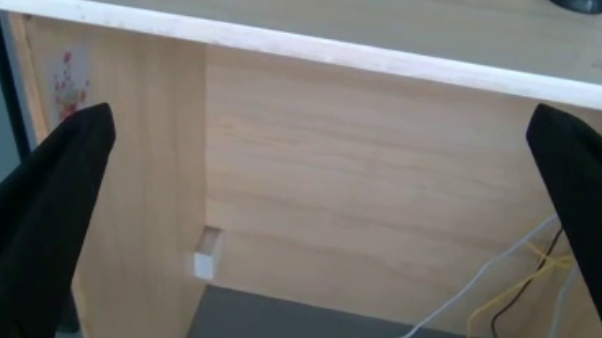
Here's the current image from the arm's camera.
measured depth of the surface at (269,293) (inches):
50
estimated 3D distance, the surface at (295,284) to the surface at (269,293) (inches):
3
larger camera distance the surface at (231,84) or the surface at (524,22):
surface at (231,84)
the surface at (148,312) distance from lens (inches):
35
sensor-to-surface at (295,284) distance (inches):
48
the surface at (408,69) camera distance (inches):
14
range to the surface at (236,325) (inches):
47
